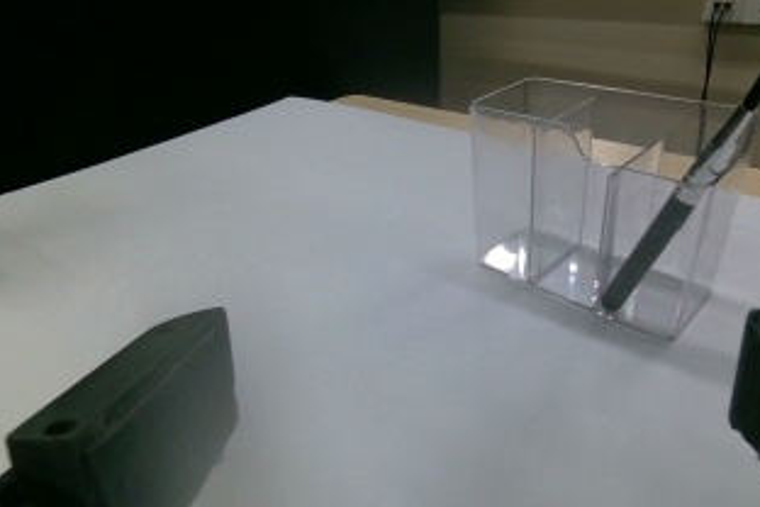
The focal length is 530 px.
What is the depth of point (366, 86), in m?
1.240
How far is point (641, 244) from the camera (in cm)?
24.5
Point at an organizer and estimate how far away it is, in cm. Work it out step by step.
Position in the image: (578, 201)
Edge pixels: (565, 297), (621, 90)
Size in the image = sqrt((621 - 565)^2 + (297 - 90)^2) = 214 px
Real size ≈ 11.4 cm
Distance = focal length * real size / size in the image = 530 * 11.4 / 214 = 28.2 cm
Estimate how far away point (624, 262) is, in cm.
25.6
